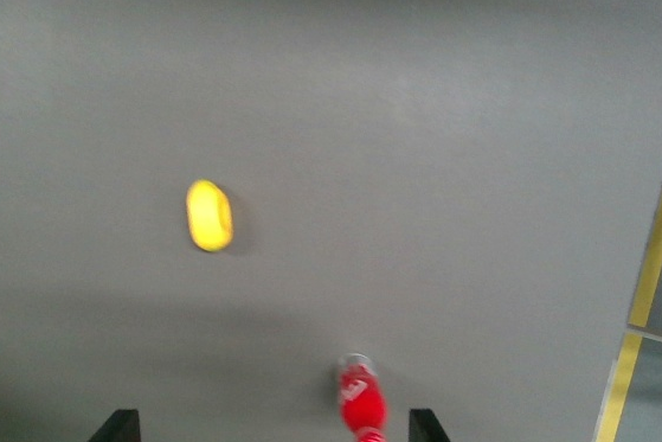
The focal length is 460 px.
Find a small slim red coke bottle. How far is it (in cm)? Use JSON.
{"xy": [361, 399], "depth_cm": 50.3}
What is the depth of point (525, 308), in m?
0.607
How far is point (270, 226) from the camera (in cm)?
58.7
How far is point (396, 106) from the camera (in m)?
0.559
